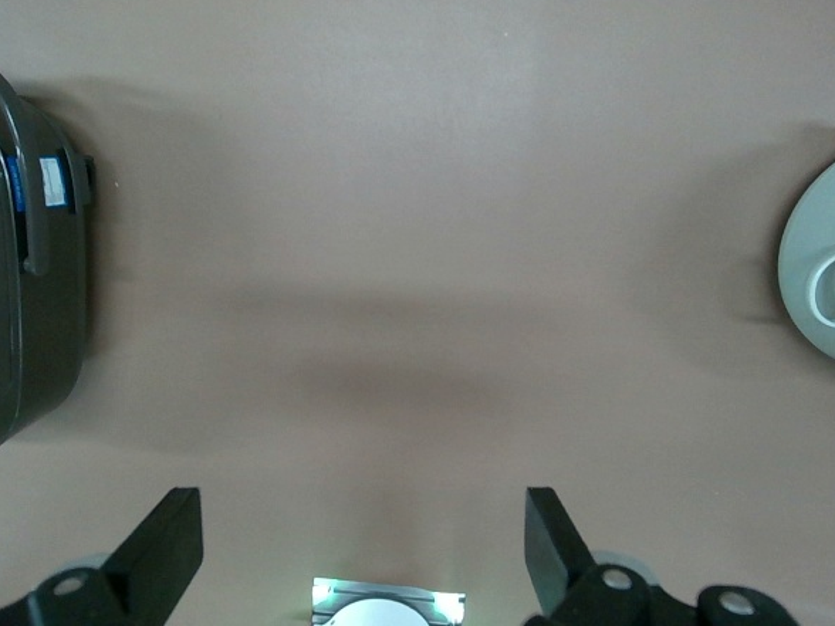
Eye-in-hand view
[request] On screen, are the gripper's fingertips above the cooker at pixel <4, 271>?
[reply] No.
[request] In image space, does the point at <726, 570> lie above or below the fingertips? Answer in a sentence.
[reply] In the image, the point at <726, 570> is below the fingertips.
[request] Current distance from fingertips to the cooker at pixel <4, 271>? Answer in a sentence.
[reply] The cooker at pixel <4, 271> is located 44.4 cm from the end effector's fingertips.
